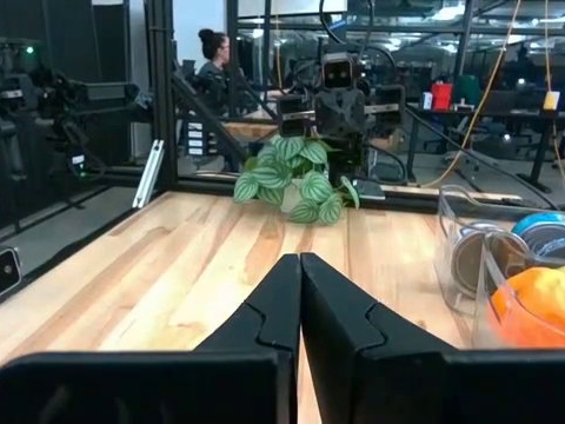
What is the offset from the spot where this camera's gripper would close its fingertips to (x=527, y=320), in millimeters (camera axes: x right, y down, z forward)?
(156, 54, 147)

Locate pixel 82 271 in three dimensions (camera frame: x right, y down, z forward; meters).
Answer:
(-0.254, 0.076, 0.475)

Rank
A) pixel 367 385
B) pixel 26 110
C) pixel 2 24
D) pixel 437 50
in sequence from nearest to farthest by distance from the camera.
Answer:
pixel 367 385 < pixel 26 110 < pixel 2 24 < pixel 437 50

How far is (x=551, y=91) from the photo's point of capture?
166.12 inches

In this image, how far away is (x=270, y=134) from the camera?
5.907 ft

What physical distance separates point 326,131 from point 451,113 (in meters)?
4.00

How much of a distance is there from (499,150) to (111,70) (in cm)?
436.7

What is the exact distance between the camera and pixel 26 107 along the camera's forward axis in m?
0.68

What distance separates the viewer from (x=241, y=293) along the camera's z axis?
0.45m

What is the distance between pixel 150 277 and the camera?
18.60 inches

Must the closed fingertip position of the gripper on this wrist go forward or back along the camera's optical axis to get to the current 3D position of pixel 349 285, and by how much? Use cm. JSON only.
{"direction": "back", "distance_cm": 2.6}

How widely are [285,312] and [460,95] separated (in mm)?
4675

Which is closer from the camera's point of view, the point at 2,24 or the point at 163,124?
the point at 163,124

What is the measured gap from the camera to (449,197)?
524 millimetres

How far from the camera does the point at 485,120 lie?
452.9 centimetres

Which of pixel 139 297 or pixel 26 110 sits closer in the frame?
pixel 139 297

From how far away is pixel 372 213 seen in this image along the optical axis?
2.429ft

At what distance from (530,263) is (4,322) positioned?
1.711 feet

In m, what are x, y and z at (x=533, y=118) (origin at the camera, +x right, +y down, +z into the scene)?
(2.786, -1.039, 4.315)

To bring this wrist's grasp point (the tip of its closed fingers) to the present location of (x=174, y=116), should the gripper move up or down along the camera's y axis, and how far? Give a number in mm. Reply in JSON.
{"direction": "up", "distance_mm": 210}

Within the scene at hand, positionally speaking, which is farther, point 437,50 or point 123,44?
point 437,50

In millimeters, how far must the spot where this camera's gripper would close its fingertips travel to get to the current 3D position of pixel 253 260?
425

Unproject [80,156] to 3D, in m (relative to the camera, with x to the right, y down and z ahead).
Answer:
(-0.452, -0.125, 0.837)

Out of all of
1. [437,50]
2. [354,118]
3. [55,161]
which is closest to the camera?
[354,118]

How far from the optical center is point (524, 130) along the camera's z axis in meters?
4.52

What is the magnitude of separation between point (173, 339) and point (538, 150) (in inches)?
206.33

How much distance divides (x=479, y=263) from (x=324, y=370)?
0.38 metres
